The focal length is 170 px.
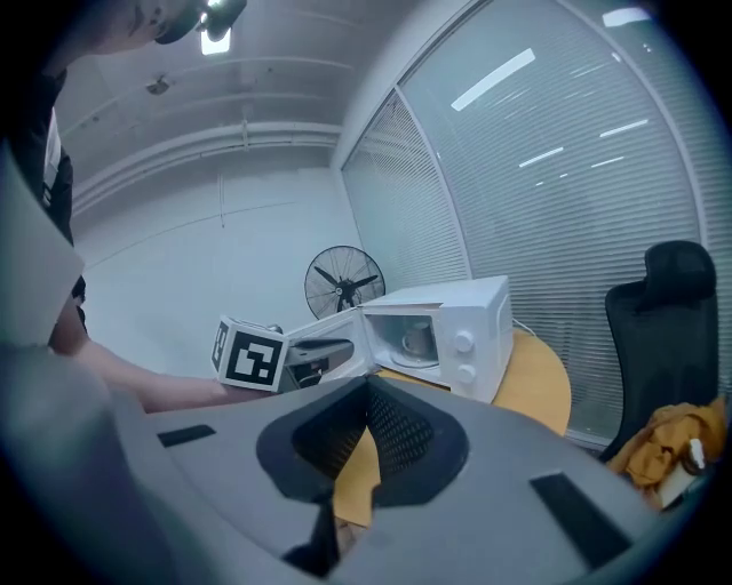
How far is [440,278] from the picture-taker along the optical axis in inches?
41.50

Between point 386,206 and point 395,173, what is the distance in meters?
0.27

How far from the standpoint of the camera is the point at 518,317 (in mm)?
675

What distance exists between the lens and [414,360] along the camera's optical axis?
0.54 m

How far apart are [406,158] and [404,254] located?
2.248 feet

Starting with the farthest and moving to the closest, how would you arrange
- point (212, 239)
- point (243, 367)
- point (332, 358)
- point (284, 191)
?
point (284, 191)
point (212, 239)
point (332, 358)
point (243, 367)

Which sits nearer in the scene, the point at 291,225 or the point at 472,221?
the point at 472,221

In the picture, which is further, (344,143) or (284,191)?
(284,191)

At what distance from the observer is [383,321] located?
2.265ft

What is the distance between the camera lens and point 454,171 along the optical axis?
0.76m

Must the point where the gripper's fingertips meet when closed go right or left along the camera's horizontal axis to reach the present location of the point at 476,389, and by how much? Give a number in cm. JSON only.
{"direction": "right", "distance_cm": 23.9}

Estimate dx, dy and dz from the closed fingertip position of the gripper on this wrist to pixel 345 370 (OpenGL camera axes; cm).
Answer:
(-6.7, -21.9, -46.0)

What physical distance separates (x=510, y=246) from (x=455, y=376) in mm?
681

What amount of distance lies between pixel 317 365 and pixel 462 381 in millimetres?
300

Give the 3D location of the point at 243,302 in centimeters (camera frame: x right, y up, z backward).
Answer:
(-120.3, -9.4, -146.4)

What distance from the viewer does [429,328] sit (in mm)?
551

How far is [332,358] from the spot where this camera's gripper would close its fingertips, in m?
0.15

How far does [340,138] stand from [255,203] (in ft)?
3.80

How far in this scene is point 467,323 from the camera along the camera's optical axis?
301 millimetres

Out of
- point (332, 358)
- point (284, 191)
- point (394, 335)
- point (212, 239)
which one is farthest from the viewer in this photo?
point (284, 191)

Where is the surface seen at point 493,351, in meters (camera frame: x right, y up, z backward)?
(0.255, -0.119, -0.295)

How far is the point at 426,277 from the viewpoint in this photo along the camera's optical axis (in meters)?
1.16

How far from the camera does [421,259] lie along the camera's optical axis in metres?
1.15

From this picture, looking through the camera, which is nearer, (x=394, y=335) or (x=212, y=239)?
(x=394, y=335)

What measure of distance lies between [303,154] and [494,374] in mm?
2637

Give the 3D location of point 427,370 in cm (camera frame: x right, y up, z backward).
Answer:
(17.3, -22.7, -46.0)

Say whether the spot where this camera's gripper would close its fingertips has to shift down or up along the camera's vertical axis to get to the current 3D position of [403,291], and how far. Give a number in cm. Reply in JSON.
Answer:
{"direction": "up", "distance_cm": 5.5}
